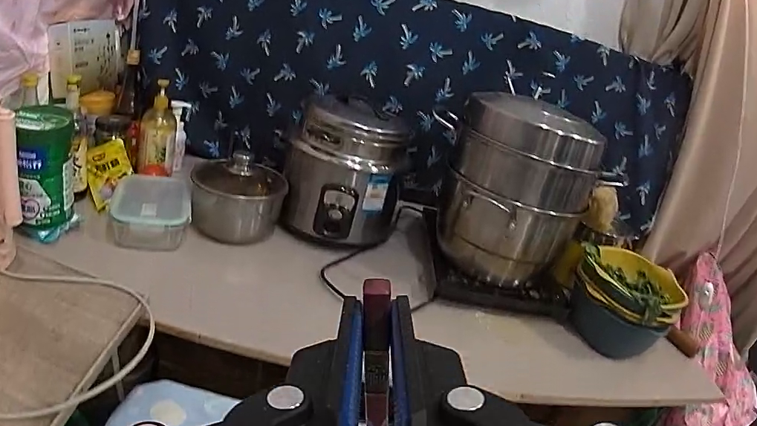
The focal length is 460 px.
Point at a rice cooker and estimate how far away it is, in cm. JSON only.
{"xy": [349, 172], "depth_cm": 83.2}
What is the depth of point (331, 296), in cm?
74.9
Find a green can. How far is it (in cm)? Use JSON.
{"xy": [44, 165], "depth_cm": 59.2}
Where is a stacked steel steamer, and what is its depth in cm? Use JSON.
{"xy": [524, 191], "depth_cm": 74.3}
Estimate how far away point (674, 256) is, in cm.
103.8
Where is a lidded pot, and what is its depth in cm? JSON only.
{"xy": [238, 198], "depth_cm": 78.3}
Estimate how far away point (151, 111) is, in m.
0.903
